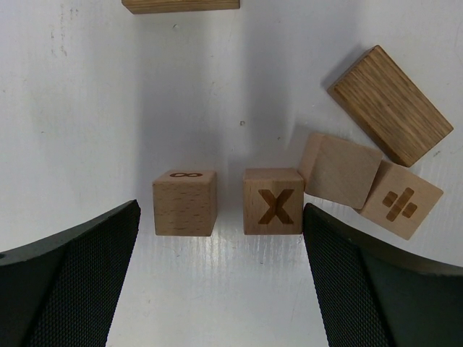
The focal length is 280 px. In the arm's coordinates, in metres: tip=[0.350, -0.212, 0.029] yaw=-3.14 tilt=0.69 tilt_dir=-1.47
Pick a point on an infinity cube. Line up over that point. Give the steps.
Infinity cube: at (186, 203)
Spot straight below the gripper: (221, 204)
Offset right in the image ≈ -0.016 m
Offset up in the image ≈ 0.004 m
Image right, in the arm's axes = (cos(yaw), sin(yaw)) = (cos(-3.14), sin(-3.14)) = (-1.000, -0.002)
Image up, in the arm's axes = (-sin(yaw), cos(yaw)) = (0.002, -1.000)
Move = offset right * image right + offset up * image up = -0.016 * (-1.000, -0.002) + 0.004 * (0.002, -1.000) = (0.016, -0.004) m
New position = tip + move = (0.350, -0.212) + (0.016, -0.004) = (0.366, -0.216) m
Distance to move = sqrt(0.016^2 + (-0.004)^2) = 0.016 m
Already lined up (within 0.02 m)? 0.016 < 0.02, so yes
